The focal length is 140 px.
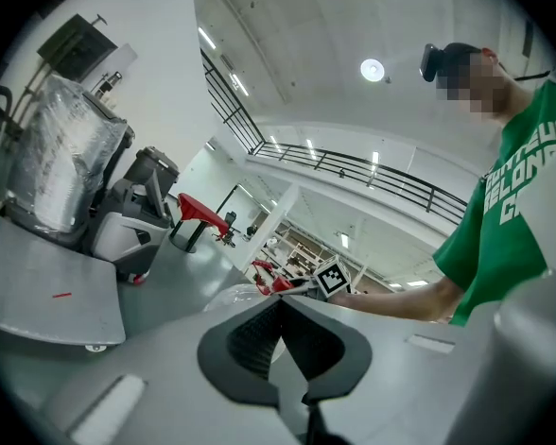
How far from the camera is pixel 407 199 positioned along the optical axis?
2.25m

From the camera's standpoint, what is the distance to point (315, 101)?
4369 mm

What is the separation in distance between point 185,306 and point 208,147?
5.23 metres

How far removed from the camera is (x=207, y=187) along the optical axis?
17.425 feet

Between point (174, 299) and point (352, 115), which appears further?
point (352, 115)

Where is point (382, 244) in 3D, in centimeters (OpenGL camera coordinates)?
(288.5, -58.6, -342.6)

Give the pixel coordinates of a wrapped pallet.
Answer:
(64,167)

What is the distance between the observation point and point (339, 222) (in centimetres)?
421.3

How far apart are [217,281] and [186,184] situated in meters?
4.18

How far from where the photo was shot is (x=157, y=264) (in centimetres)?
136.0

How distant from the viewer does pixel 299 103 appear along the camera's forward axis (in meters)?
4.90

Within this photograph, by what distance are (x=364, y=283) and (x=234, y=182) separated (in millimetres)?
7574

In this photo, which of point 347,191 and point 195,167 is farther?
point 195,167

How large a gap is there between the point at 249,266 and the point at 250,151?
12.993ft

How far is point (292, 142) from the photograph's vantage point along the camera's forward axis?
7.55 metres

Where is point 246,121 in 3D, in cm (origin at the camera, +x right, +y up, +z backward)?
(-113.6, 362.9, -451.9)

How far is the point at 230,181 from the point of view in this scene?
5.96m

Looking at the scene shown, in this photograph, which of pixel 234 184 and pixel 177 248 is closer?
pixel 177 248
